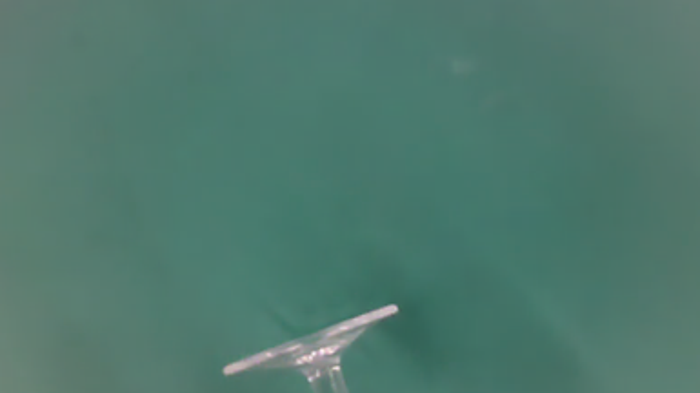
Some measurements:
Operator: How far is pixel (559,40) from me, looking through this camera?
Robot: 33.3 centimetres
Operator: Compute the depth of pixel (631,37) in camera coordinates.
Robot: 33.1 centimetres
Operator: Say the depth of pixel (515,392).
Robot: 33.0 centimetres
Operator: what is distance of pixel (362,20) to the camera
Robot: 33.6 centimetres
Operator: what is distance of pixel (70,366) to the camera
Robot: 33.9 centimetres
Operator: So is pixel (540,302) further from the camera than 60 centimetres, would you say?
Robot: No
